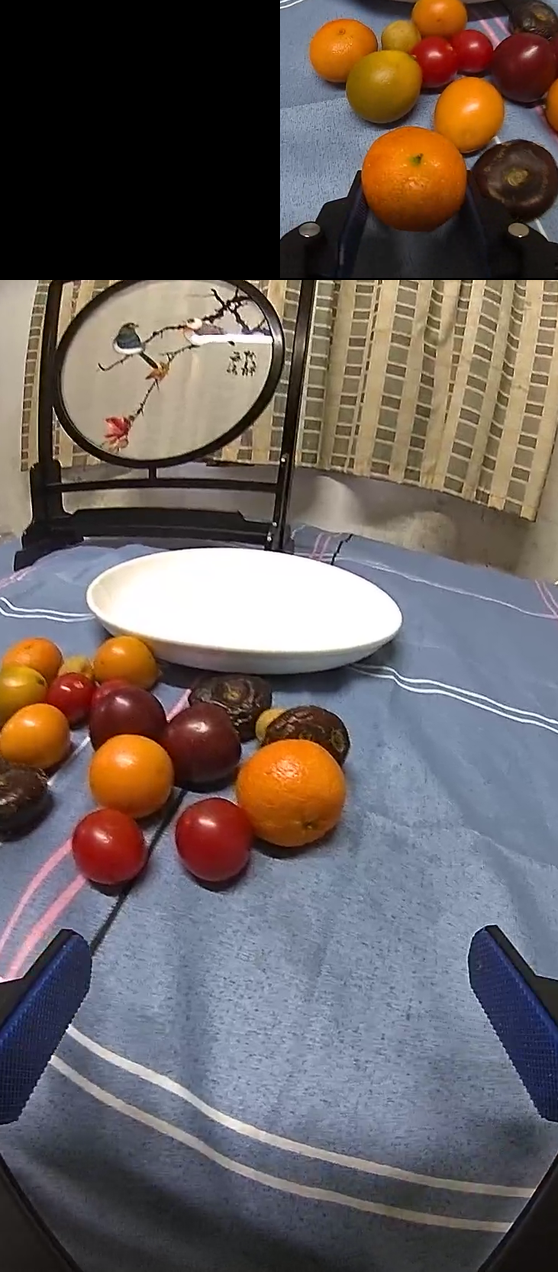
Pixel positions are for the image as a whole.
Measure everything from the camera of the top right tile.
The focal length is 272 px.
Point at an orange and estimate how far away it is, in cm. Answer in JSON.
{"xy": [415, 179], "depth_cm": 9.4}
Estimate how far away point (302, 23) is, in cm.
20.9
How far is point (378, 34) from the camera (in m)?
0.194
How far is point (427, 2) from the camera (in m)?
0.167
